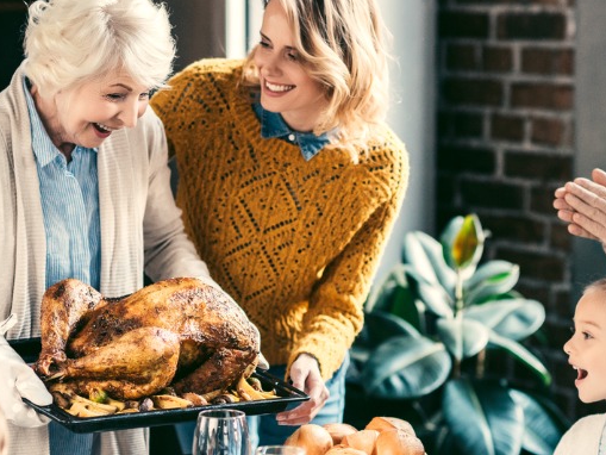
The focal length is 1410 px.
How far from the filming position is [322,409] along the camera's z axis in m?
2.84

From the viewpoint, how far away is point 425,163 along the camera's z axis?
166 inches

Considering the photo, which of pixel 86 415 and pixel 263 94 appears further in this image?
pixel 263 94

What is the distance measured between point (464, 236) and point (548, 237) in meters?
0.30

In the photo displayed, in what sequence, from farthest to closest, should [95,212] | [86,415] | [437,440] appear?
[437,440] > [95,212] > [86,415]

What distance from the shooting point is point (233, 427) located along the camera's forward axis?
1884 millimetres

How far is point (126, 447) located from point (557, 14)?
1.87m

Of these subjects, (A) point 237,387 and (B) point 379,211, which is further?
(B) point 379,211

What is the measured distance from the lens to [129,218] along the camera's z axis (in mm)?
2530

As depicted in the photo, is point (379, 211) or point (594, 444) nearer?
point (594, 444)

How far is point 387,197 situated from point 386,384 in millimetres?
930

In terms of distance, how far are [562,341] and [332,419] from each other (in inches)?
47.7

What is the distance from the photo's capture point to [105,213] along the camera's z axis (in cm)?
249

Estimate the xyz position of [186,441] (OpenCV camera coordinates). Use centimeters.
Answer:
(-23, 43, 282)

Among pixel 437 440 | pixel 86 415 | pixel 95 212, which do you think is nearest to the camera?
pixel 86 415

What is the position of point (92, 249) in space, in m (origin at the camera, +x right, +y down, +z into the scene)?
(-0.37, 0.04, 2.51)

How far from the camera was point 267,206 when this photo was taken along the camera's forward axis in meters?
2.74

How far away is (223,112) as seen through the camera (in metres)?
2.77

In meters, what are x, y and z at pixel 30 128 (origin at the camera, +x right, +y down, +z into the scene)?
(-0.46, -0.17, 2.41)

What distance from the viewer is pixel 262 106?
270 centimetres

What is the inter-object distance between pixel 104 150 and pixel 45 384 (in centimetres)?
53

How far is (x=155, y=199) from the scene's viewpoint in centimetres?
264

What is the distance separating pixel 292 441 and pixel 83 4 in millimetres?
791
